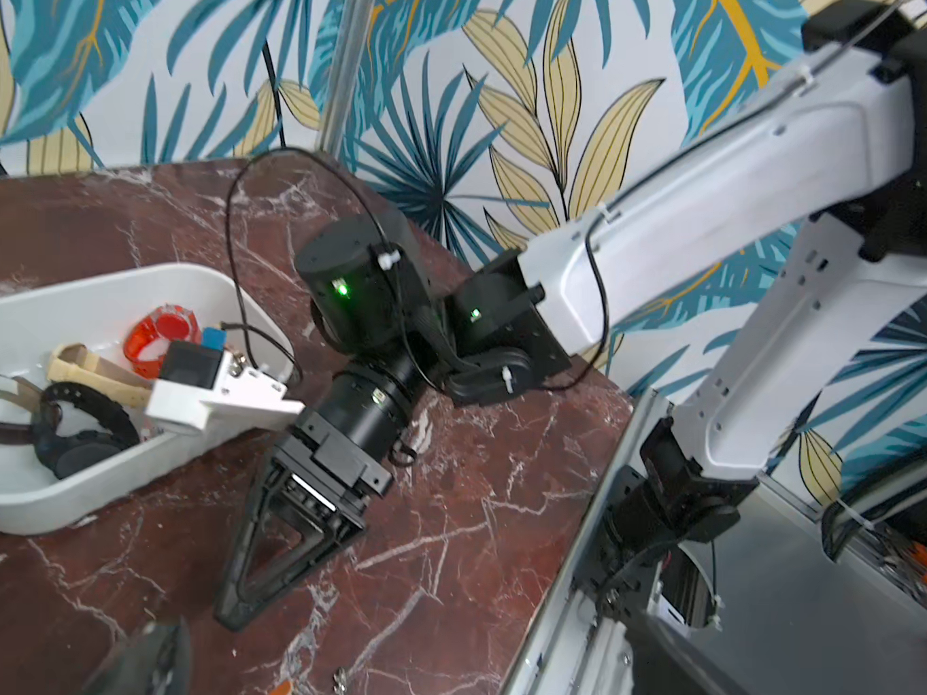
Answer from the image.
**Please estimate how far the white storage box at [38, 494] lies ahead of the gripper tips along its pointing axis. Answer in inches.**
approximately 5.7 in

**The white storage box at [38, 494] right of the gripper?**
no

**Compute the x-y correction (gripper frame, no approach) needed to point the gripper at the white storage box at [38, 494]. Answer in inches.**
8.4 in to the left, 3.4 in down

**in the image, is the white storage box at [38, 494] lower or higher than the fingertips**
higher

